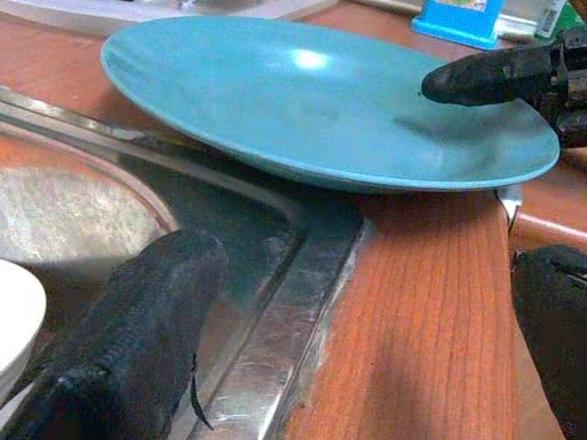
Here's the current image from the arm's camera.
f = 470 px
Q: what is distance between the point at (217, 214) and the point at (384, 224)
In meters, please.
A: 0.073 meters
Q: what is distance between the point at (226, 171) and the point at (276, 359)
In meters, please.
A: 0.105 meters
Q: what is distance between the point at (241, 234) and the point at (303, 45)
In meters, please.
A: 0.201 meters
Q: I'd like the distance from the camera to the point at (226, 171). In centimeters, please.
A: 21.5 centimeters
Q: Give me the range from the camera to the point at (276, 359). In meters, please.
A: 0.135 meters
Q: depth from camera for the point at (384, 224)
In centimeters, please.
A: 20.7 centimeters
